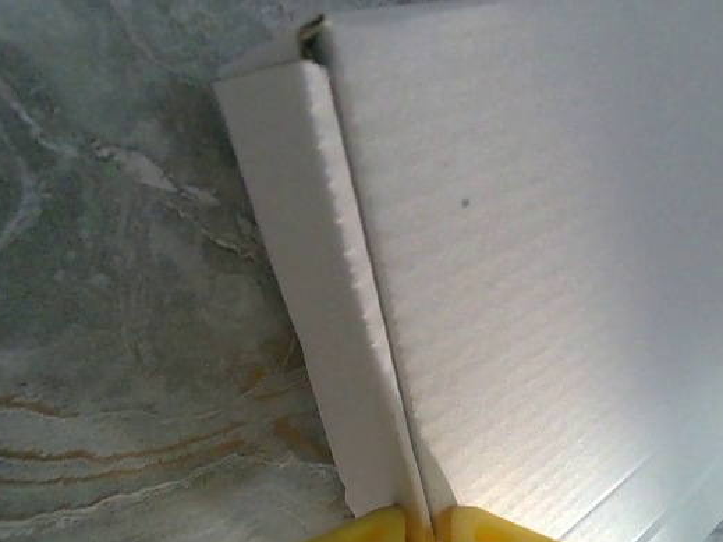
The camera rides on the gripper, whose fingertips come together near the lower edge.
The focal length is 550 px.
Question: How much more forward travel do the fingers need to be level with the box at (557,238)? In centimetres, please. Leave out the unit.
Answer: 3.4

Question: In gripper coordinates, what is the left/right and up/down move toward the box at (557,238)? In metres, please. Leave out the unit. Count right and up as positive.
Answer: 0.025, 0.043

